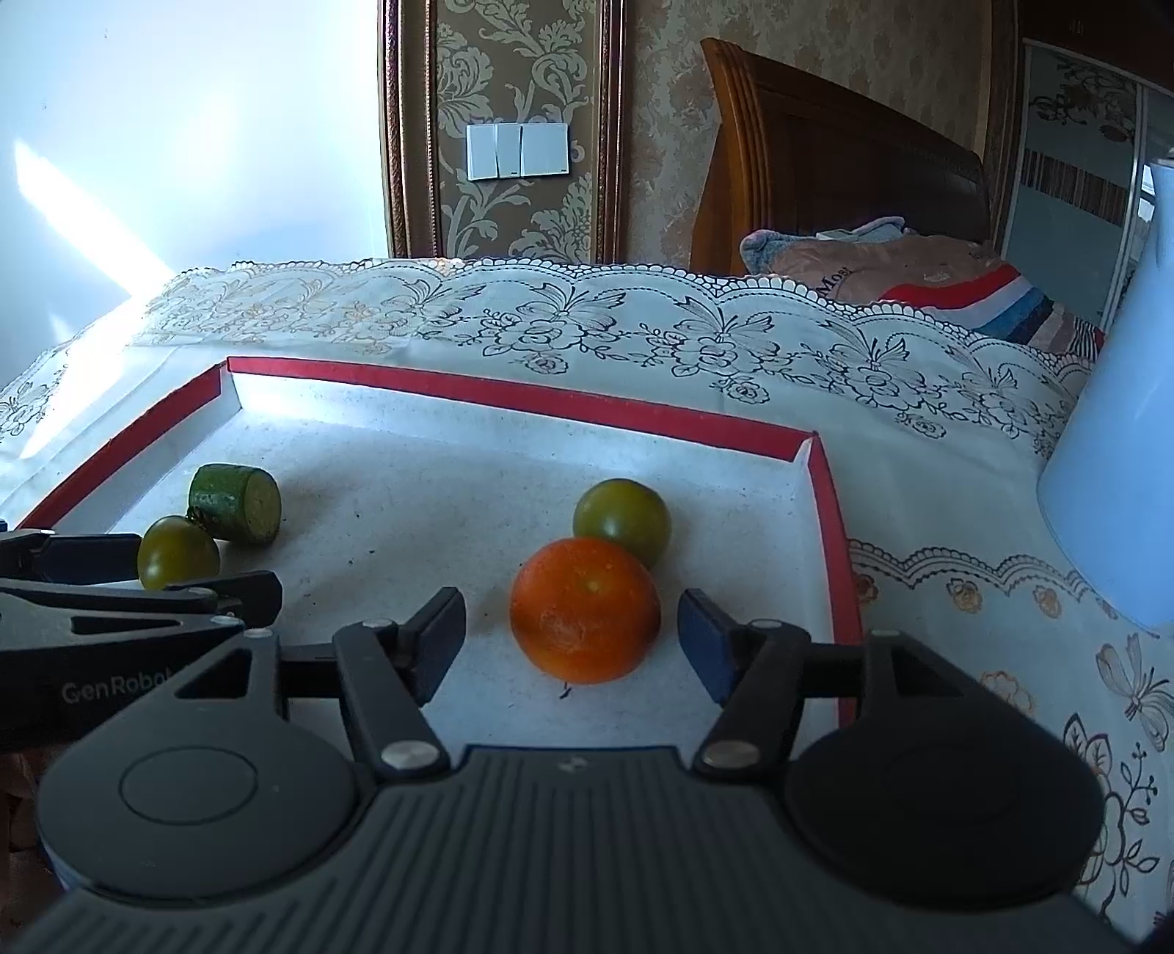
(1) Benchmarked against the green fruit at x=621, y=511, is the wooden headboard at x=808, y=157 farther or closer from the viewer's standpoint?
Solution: farther
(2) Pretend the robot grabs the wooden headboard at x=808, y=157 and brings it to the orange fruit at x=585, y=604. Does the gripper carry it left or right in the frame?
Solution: left
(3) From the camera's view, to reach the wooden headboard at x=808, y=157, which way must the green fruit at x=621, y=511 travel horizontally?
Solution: right
